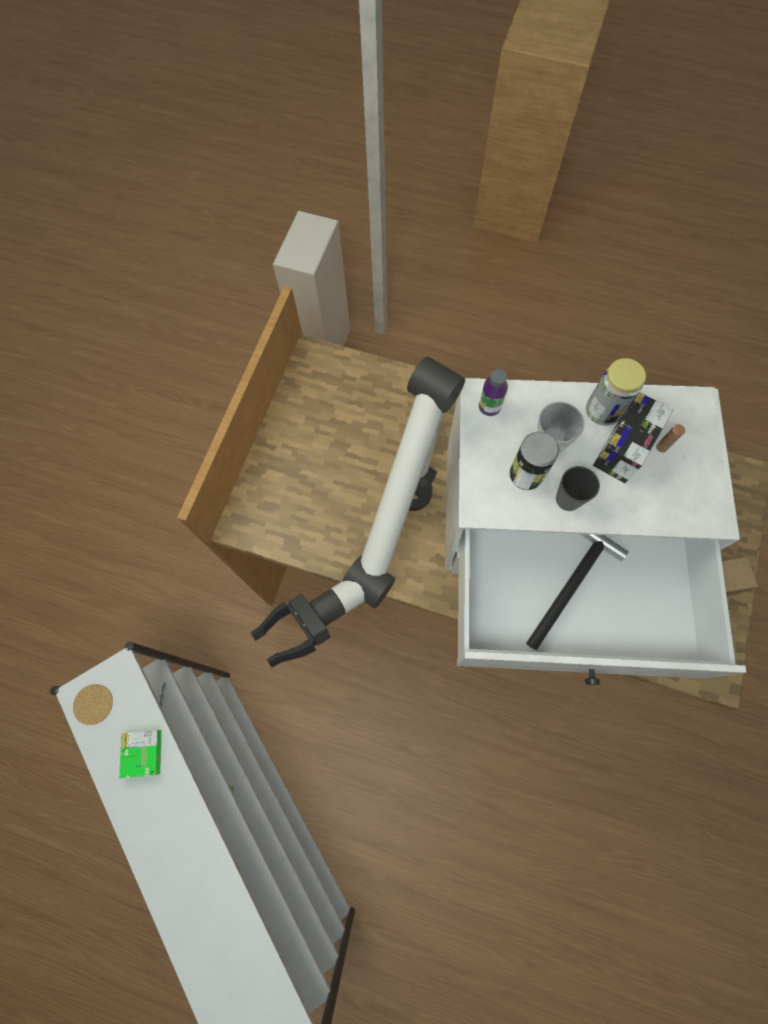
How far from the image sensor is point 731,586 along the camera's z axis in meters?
1.342

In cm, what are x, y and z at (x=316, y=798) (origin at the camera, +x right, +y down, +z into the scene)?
(-22.5, 95.4, 202.9)

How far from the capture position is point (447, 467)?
4.973 ft

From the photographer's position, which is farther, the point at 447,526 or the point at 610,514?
the point at 447,526

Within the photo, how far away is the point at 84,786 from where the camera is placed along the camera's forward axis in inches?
80.82

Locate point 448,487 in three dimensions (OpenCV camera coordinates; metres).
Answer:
(0.153, -0.058, 1.451)

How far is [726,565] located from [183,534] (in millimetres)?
1821

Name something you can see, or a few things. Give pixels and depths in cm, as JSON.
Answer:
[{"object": "bottle", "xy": [493, 393], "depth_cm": 113.5}, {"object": "cup", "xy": [577, 488], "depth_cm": 114.2}]

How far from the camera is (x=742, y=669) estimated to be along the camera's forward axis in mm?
1055

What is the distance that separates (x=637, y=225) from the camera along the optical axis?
279.8 cm

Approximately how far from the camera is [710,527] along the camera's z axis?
1.128 meters

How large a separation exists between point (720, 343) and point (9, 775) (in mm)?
3181

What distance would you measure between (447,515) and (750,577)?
68.0 centimetres

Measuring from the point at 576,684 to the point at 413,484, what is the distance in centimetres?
134.8

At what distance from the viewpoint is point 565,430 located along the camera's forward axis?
1.174 metres

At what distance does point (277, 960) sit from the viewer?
1.162 metres

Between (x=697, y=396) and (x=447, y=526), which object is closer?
(x=697, y=396)
